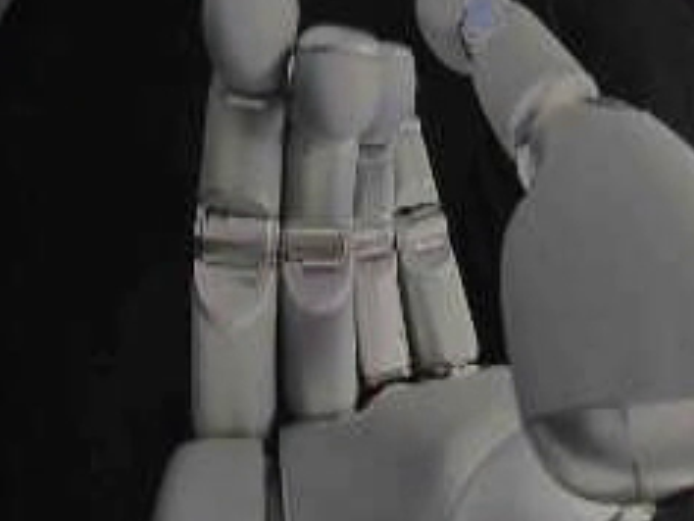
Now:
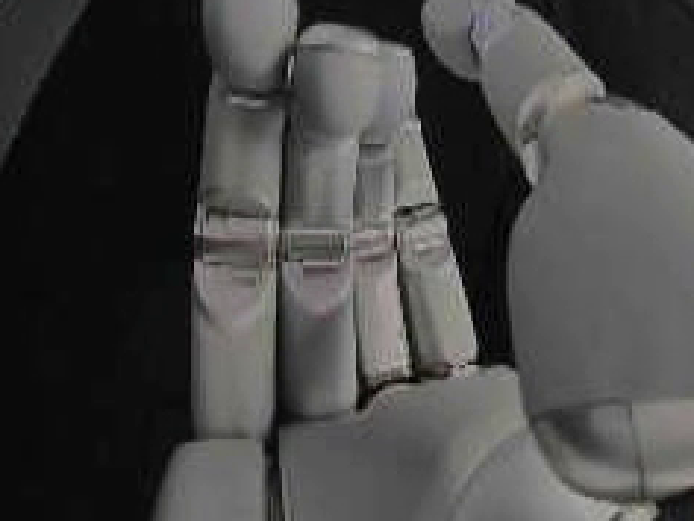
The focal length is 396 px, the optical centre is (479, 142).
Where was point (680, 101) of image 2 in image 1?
[665, 78]
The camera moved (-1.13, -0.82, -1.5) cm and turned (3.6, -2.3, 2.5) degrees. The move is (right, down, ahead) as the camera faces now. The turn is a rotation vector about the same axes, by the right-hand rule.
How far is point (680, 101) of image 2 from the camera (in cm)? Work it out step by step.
In image 1: (665, 78)
Lens distortion: too large to triangulate
Estimated depth: about 94.7 cm
